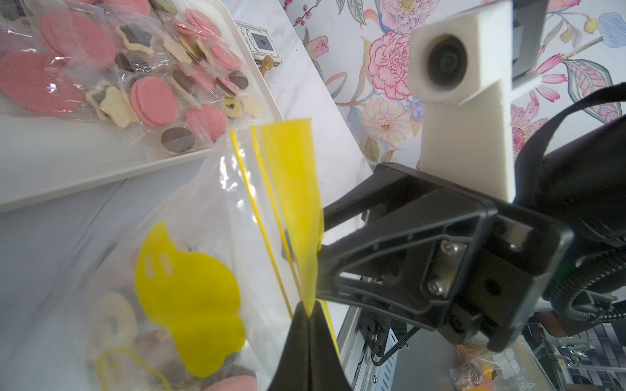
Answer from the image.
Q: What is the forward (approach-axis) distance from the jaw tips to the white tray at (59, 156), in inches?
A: Roughly 4.0 in
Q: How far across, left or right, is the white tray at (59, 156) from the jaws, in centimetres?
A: Left by 19.5 cm
